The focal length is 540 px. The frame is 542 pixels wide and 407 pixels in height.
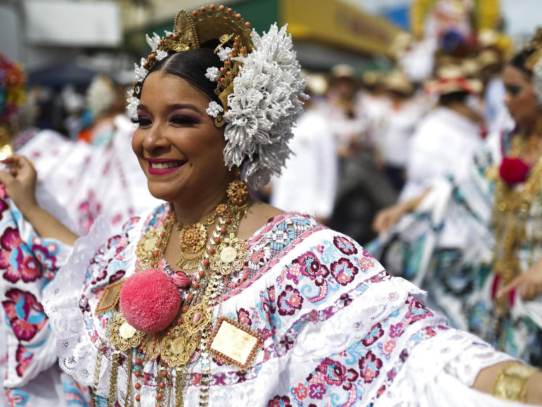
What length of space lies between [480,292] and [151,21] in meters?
21.0

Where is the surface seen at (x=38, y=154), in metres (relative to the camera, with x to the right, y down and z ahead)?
(-1.47, -0.31, 3.39)

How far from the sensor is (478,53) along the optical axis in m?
10.4

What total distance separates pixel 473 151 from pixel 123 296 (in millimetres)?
2857

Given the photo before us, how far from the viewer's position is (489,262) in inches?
136

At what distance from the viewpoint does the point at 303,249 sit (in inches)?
64.3

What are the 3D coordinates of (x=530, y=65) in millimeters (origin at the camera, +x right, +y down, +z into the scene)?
(1523, -806, 3164)

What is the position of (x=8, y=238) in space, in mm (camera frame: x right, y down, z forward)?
(-1096, 146, 2229)

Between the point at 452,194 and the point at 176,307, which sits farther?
the point at 452,194

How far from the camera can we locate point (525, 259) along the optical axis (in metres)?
3.19

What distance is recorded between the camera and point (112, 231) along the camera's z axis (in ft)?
7.69

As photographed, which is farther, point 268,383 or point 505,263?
point 505,263

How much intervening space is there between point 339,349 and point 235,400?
0.34m

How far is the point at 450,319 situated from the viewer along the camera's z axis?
11.8ft

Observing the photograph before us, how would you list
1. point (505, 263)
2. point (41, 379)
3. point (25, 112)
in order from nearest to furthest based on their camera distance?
point (41, 379) < point (505, 263) < point (25, 112)

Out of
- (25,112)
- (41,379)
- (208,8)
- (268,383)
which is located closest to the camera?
(268,383)

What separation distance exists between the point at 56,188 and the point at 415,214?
2.43 meters

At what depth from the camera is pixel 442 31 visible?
36.7 ft

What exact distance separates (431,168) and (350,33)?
608 inches

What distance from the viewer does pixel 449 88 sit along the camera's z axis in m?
6.29

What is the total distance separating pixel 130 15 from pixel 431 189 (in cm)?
2195

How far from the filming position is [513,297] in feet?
10.3
